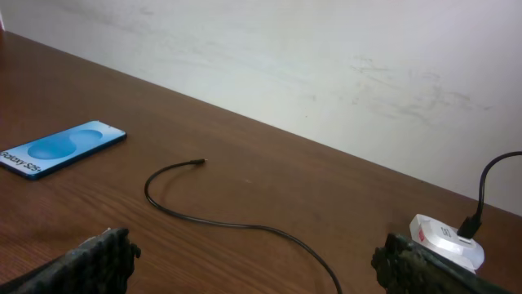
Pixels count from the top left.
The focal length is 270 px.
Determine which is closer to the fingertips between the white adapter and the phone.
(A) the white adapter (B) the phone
(A)
